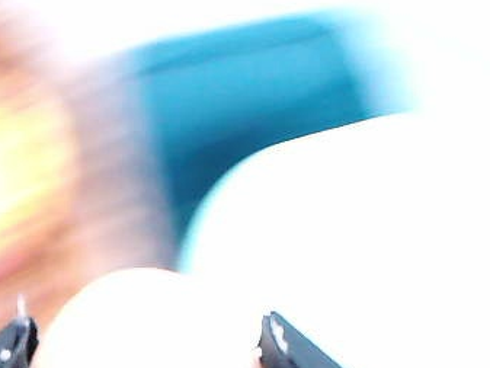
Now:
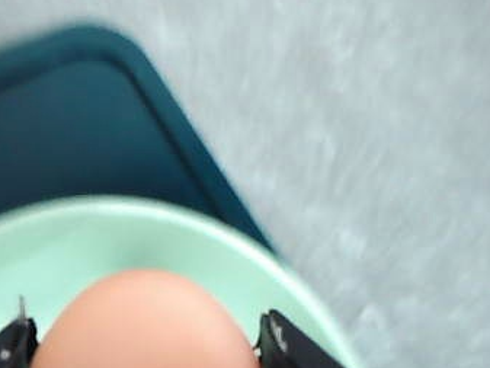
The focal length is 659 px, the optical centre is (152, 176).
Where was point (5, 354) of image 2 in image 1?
on the gripper
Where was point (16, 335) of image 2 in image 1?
on the gripper
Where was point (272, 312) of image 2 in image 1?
on the gripper
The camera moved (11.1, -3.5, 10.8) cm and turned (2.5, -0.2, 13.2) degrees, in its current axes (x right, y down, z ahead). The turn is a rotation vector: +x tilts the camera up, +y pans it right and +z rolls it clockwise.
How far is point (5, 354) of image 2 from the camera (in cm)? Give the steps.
In image 1: it moves with the camera, so can't triangulate
Depth: about 10.9 cm
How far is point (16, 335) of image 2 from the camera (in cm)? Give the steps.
In image 1: it moves with the camera, so can't triangulate
Depth: about 11.7 cm
